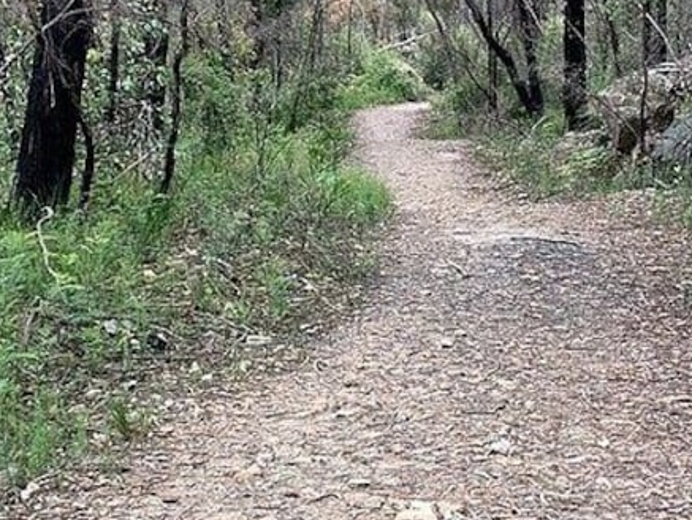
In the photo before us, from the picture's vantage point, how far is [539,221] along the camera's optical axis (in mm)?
9986

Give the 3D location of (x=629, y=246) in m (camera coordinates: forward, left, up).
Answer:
(8.59, -2.34, 0.11)

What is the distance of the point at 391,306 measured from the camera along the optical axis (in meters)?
6.95

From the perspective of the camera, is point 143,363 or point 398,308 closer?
point 143,363

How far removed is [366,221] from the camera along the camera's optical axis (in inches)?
378

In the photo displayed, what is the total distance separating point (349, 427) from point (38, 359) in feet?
5.22

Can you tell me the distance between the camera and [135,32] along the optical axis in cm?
801

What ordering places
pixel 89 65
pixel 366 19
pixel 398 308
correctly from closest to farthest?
pixel 398 308
pixel 89 65
pixel 366 19

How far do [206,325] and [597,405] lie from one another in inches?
92.1

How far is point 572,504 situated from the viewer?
4022 millimetres

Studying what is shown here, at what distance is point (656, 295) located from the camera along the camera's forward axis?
7.03 meters

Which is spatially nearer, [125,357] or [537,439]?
[537,439]

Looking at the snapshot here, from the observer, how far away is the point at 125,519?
4.07 meters

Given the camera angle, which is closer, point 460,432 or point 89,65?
point 460,432

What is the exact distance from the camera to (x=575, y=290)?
722cm

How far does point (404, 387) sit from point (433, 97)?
81.7 feet

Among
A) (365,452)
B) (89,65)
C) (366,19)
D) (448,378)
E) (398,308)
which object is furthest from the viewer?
(366,19)

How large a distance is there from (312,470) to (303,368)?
4.52 ft

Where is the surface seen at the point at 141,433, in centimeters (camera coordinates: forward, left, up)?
(485, 91, -78)

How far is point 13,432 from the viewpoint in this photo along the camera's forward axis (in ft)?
15.1

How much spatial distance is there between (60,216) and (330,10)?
21.2 metres

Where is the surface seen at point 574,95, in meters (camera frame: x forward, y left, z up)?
(15.31, -3.36, 2.42)

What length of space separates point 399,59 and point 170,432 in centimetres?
3223
